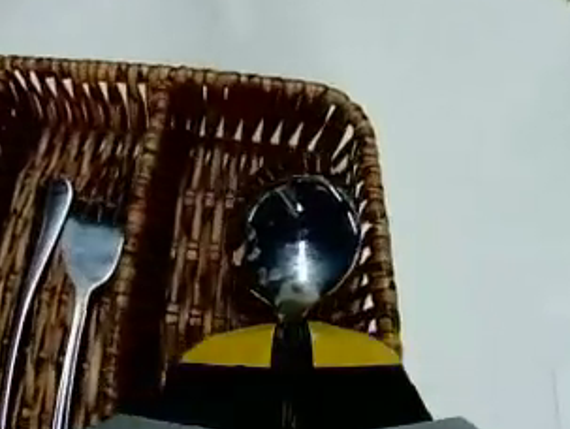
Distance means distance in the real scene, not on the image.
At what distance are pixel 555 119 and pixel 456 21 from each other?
0.12m

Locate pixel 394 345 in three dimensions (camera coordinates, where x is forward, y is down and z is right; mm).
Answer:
(114, 41, 33)

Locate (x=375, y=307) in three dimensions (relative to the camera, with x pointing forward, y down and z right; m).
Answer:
(0.123, 0.030, 0.029)

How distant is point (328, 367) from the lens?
0.307 ft

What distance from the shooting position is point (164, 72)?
150 millimetres

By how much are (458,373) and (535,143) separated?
7.12 inches

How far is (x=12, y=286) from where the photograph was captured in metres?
0.14

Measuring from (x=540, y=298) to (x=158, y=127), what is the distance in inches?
8.64

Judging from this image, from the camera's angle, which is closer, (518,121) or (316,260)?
(316,260)

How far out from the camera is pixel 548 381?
17.1 cm

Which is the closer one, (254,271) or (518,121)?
(254,271)

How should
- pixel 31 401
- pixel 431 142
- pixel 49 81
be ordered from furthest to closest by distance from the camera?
pixel 431 142, pixel 49 81, pixel 31 401

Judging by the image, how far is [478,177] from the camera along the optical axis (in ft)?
0.74

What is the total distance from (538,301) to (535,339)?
0.02 m

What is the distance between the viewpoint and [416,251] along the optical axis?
0.637 ft

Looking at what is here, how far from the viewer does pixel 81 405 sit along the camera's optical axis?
0.419 ft

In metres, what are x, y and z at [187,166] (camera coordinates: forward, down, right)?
(0.183, -0.022, -0.046)

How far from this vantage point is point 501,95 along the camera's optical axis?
0.870 ft

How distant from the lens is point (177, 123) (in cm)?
16.8

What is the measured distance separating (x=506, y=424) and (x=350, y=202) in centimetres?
14.5

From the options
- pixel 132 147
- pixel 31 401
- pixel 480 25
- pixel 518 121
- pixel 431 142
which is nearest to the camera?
pixel 31 401

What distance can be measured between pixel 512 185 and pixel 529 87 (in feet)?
0.39

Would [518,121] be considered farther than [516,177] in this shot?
Yes
